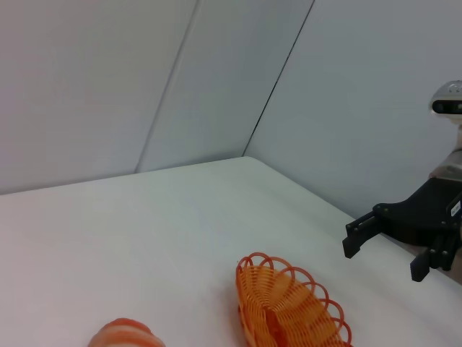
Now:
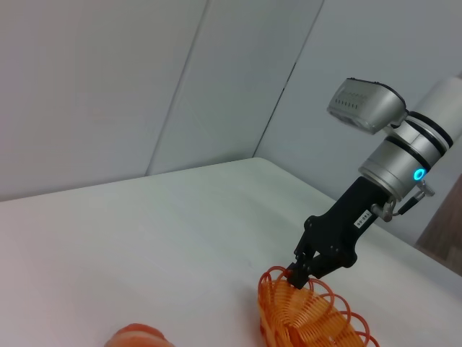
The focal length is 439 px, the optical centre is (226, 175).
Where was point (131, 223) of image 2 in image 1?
[120, 220]
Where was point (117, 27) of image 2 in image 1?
[108, 24]
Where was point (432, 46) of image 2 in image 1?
[419, 50]
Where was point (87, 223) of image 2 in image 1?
[76, 219]
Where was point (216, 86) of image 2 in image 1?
[206, 85]
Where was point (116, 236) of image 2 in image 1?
[104, 233]
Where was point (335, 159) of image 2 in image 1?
[323, 159]
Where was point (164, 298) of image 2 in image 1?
[151, 294]
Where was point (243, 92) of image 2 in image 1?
[233, 92]
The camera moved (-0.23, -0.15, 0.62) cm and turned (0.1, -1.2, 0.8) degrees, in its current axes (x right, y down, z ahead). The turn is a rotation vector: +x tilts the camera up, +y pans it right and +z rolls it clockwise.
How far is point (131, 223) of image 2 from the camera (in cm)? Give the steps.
In image 1: (120, 220)
Lens distortion: small
Without the rotation = (120, 220) rotated by (-0.1, 1.2, -0.8) degrees = (130, 222)
Shift in x = 130 − 131 = -1 px, too small to triangulate
Estimated depth ≈ 54.4 cm
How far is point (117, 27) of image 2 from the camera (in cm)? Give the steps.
In image 1: (108, 24)
Lens distortion: small
Without the rotation = (108, 24) rotated by (-0.1, 1.2, -0.8) degrees = (116, 27)
Shift in x = 116 − 117 = -1 px, too small to triangulate
Estimated depth ≈ 48.7 cm
